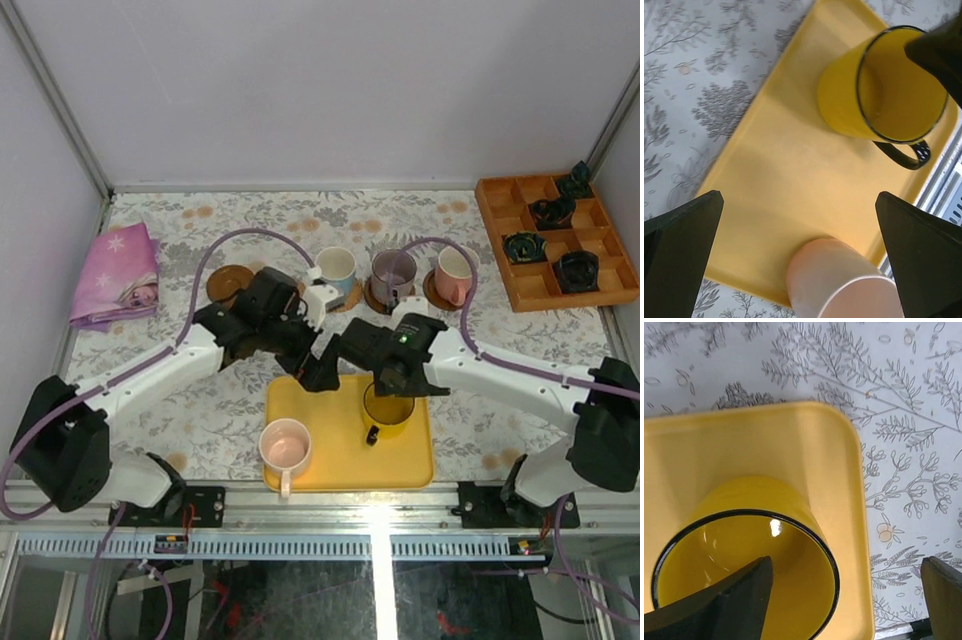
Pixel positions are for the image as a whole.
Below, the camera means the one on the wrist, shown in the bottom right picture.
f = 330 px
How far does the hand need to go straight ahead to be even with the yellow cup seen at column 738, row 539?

About 6 cm.

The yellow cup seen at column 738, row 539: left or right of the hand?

Left, no doubt.

